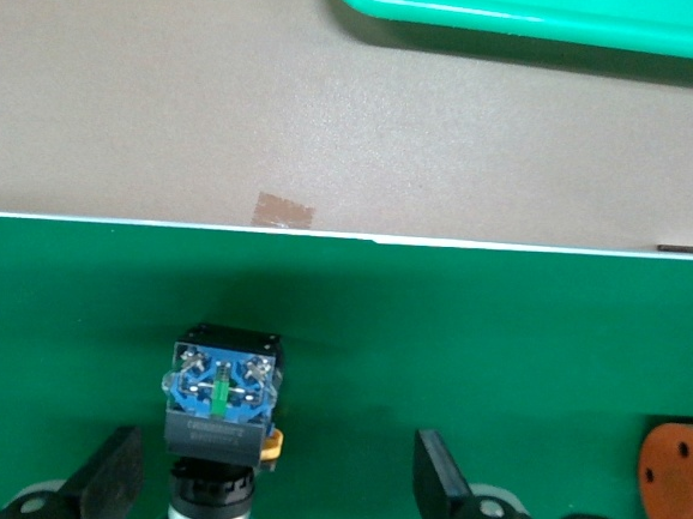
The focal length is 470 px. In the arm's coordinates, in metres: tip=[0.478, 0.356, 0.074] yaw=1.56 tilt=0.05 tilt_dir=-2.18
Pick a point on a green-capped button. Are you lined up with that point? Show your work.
Green-capped button: pixel (216, 434)
Going straight down, the gripper lands at: (281, 441)
Error right in the picture: about -0.019 m
Error up in the picture: about 0.010 m
Picture right, in the arm's axes = (cos(yaw), sin(yaw)) = (cos(1.56), sin(1.56)) = (0.011, 1.000)
Picture up, in the arm's axes = (-sin(yaw), cos(yaw)) = (-1.000, 0.011)
Move = error right * picture right + error up * picture up = -0.019 * (0.011, 1.000) + 0.010 * (-1.000, 0.011) = (-0.010, -0.019) m
New position = tip + move = (0.478, 0.356) + (-0.010, -0.019) = (0.468, 0.337) m
Length of the move = sqrt((-0.010)^2 + (-0.019)^2) = 0.021 m
Lined up (within 0.02 m)? 0.021 >= 0.02, so no
